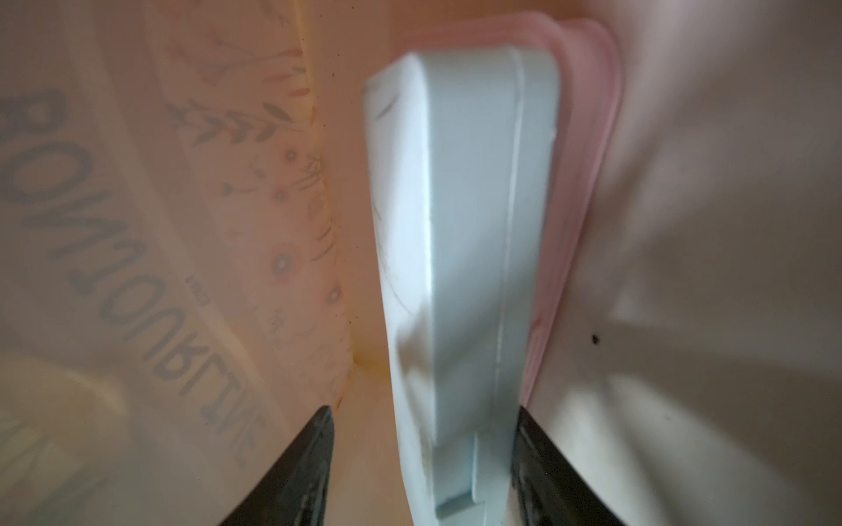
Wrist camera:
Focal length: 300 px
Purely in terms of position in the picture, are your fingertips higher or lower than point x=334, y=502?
higher
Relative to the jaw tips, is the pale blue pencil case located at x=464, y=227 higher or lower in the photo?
higher
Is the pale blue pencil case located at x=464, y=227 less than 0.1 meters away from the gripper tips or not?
yes
